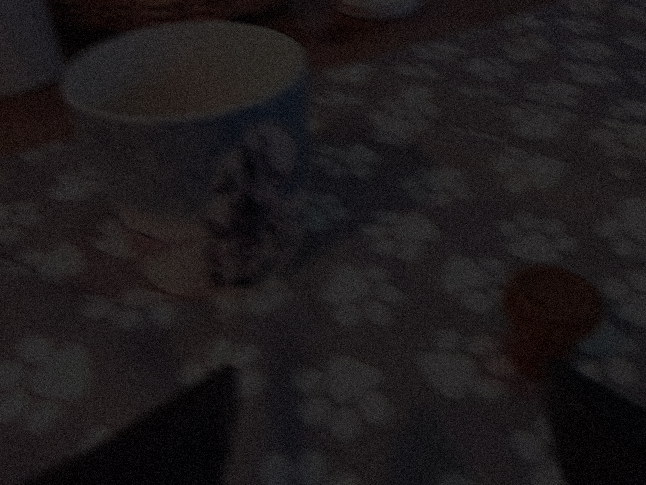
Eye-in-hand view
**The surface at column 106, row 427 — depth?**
20 centimetres

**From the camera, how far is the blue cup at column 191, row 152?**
19 centimetres

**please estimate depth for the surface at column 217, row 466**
12 centimetres

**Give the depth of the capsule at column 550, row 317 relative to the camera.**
18 centimetres

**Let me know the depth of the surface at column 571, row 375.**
12 centimetres

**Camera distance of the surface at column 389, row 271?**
24 centimetres

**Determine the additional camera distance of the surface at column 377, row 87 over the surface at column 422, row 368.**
16 centimetres

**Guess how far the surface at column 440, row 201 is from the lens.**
28 centimetres

